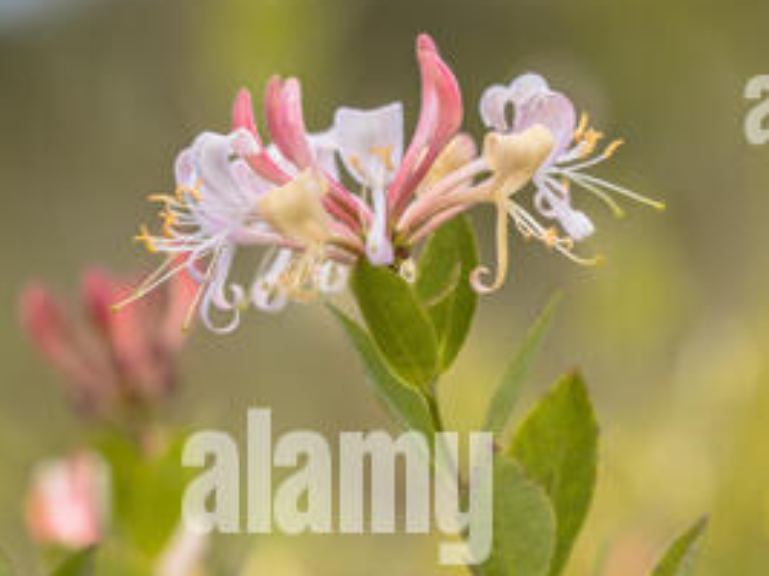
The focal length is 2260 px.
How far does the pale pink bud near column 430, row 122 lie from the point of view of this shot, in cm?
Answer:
39.7 centimetres.
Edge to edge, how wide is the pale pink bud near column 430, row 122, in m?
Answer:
It's about 0.007 metres across.
